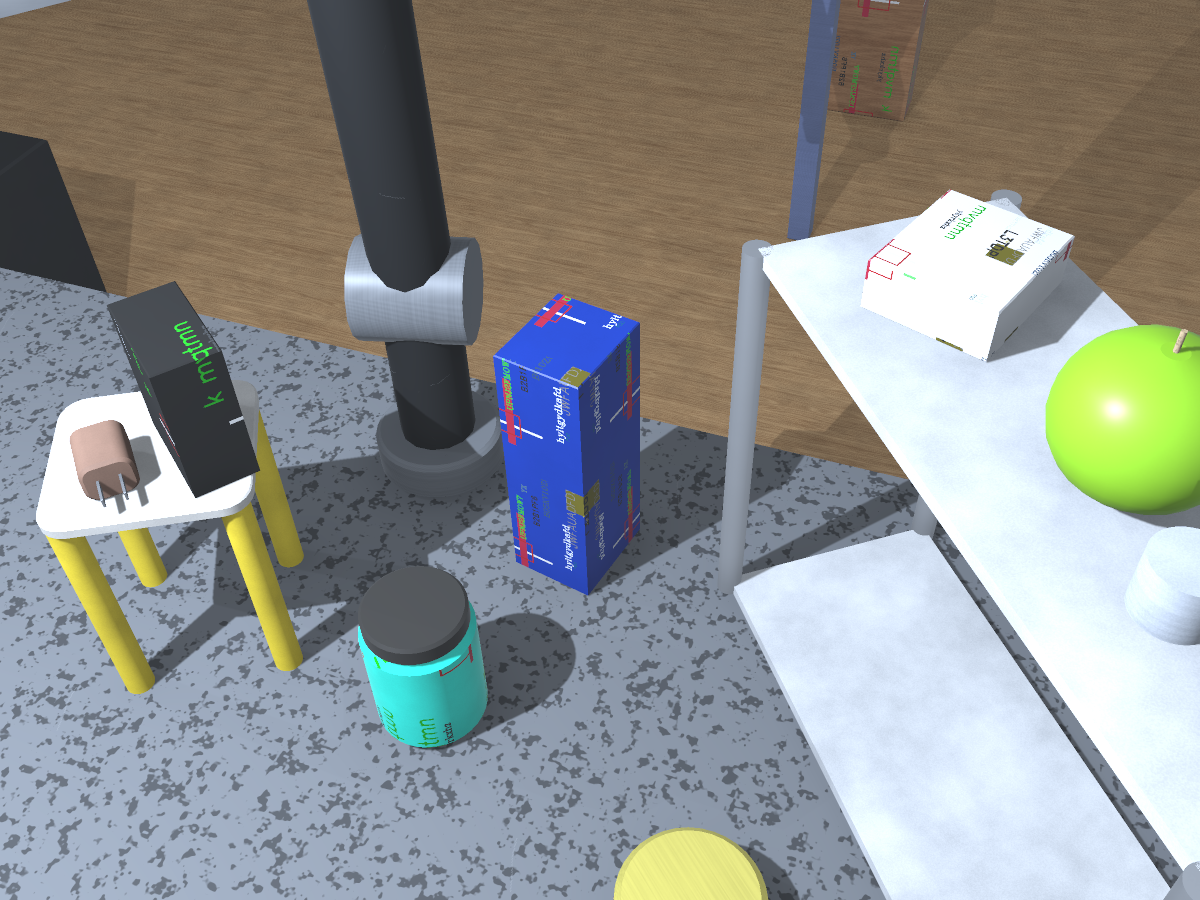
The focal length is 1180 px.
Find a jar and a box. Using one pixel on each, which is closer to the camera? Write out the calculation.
Jar: at (423, 656), depth ≈ 68.7 cm
Box: at (966, 273), depth ≈ 57.2 cm
Depths: 57.2 < 68.7
Answer: box
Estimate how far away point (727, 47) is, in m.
2.885
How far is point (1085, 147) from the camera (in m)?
2.515
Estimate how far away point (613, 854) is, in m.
0.701
